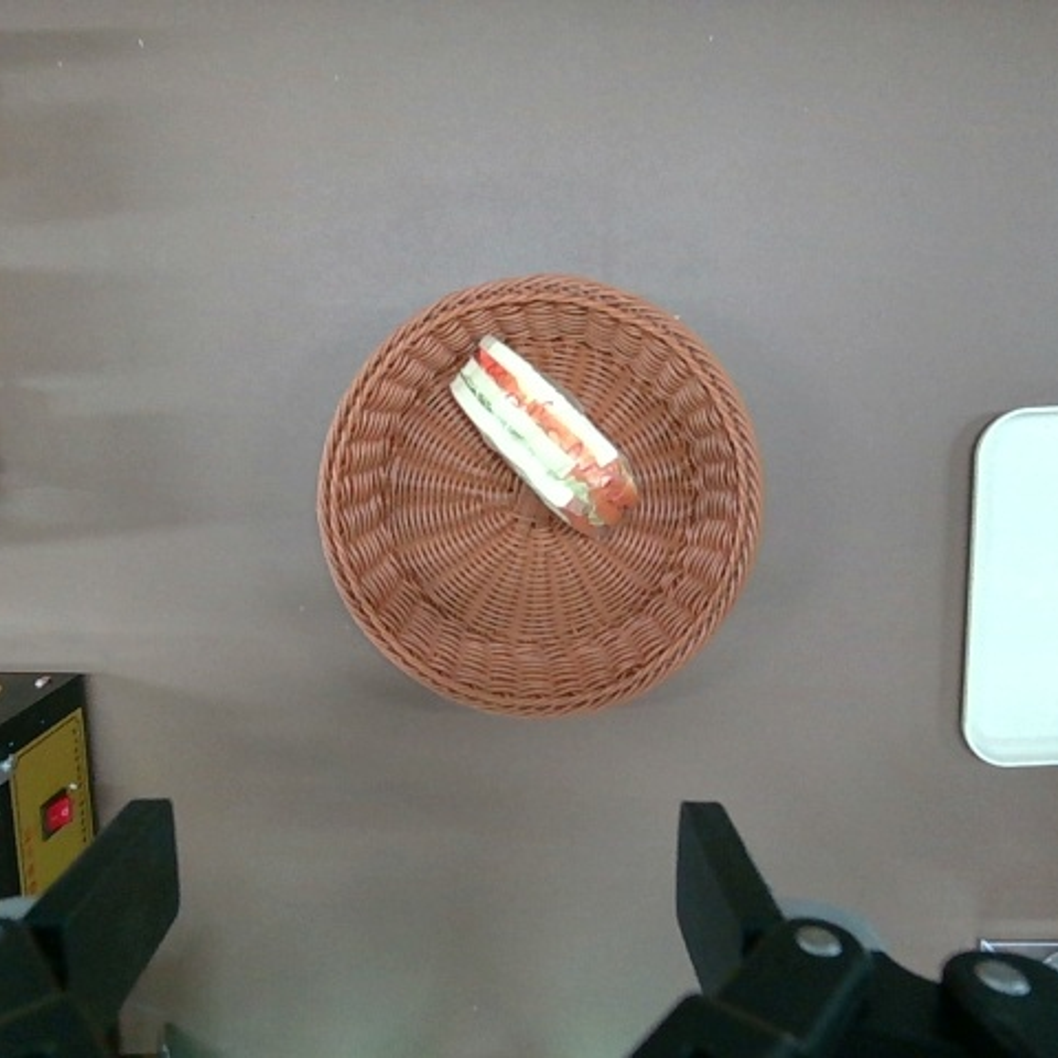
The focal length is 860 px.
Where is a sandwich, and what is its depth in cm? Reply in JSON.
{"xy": [543, 433], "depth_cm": 51.0}
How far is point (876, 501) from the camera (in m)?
0.615
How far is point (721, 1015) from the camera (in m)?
0.085
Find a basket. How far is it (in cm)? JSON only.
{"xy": [448, 596], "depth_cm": 61.9}
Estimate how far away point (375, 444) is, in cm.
58.9
